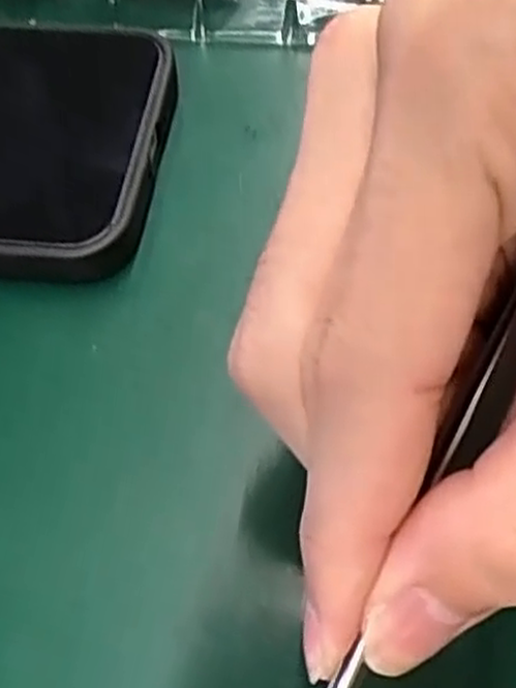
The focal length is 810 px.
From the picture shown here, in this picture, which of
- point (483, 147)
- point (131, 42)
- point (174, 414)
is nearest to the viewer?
point (483, 147)

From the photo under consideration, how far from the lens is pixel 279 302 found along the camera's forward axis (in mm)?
121

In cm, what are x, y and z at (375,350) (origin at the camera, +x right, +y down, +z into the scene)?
(1.5, 0.1, 10.5)

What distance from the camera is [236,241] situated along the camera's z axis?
20.0cm

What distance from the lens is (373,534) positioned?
0.371 feet

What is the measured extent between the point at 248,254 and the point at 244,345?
7.7cm

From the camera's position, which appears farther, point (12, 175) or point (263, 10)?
point (263, 10)

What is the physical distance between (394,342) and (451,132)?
0.091ft

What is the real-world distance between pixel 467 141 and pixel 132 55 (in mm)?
139

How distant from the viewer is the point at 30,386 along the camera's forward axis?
0.18 m

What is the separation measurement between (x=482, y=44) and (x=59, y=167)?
0.12 metres

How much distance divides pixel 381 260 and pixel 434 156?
0.01 meters

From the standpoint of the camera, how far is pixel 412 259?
105 millimetres

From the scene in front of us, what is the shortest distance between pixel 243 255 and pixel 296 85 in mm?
60

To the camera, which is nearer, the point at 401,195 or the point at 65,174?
the point at 401,195

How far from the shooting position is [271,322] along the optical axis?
0.12m

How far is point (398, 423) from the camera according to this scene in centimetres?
10.7

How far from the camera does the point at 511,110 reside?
103 millimetres

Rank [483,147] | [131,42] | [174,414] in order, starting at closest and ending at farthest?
1. [483,147]
2. [174,414]
3. [131,42]

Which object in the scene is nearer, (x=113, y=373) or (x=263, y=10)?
(x=113, y=373)

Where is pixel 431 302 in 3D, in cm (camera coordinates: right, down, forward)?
(2.3, -0.5, 10.5)

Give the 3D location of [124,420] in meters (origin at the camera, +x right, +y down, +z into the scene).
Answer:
(-0.029, 0.017, 0.175)

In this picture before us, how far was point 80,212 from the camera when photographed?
187 millimetres
